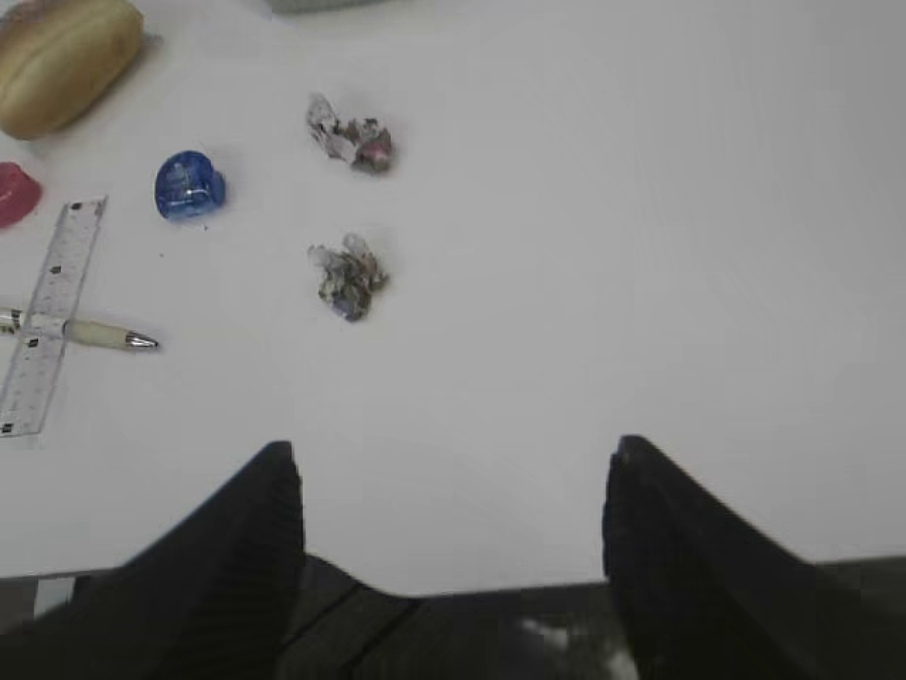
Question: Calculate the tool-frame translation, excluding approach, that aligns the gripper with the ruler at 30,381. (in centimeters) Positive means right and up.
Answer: (-22.4, -11.9)

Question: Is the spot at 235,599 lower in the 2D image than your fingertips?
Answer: yes

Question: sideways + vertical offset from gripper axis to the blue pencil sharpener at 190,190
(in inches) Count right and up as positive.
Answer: (-5.7, -1.2)

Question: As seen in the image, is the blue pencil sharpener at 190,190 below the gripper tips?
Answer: no

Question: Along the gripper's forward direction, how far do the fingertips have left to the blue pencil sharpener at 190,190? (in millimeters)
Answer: 303

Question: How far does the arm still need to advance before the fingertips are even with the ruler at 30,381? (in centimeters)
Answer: 23.8

